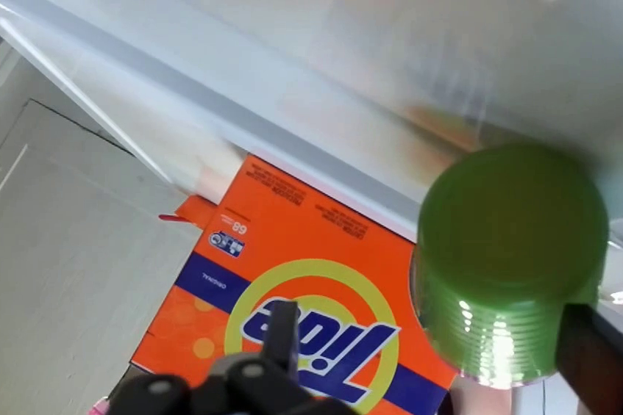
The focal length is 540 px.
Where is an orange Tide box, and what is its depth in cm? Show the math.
Location: (293, 235)
Endpoints: (188, 257), (442, 396)
Apparent span = sqrt((442 - 188)^2 + (396 - 257)^2) = 290 px
Real span: about 22.0 cm
Depth = focal length * real span / apparent span = 540 * 22.0 / 290 = 41.0 cm
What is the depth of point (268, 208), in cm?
41.1
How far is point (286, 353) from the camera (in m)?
0.129
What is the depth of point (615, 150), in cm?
16.2
